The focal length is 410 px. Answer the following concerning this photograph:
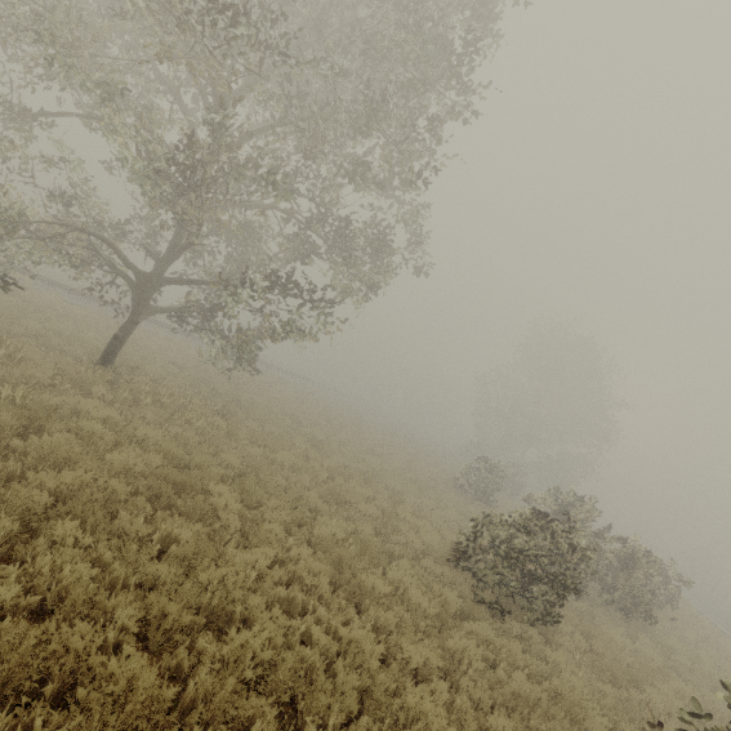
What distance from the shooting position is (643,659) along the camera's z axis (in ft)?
34.2

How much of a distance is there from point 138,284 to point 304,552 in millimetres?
10507

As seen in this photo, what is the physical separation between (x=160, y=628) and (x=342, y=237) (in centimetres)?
1186

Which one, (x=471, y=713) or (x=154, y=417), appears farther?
(x=154, y=417)

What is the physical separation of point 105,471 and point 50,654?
3703 mm

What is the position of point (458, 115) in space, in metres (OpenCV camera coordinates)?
(2.46, -6.58, 10.93)

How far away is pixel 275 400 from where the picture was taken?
2299 cm

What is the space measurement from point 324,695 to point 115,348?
12261mm

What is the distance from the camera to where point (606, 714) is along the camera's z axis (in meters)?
7.22

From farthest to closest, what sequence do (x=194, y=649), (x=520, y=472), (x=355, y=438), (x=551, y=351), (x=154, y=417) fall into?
(x=551, y=351)
(x=520, y=472)
(x=355, y=438)
(x=154, y=417)
(x=194, y=649)

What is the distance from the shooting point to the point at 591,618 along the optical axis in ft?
41.1

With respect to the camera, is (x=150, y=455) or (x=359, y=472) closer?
(x=150, y=455)

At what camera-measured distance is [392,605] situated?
24.9 ft

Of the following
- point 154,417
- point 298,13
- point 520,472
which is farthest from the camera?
point 520,472

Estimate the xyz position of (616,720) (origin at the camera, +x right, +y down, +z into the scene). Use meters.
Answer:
(4.43, 6.26, 7.17)

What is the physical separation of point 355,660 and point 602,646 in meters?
8.55

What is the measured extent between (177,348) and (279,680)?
950 inches

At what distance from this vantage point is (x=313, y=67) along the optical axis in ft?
33.2

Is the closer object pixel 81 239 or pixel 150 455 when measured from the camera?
pixel 150 455

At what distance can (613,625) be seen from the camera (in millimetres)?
12618
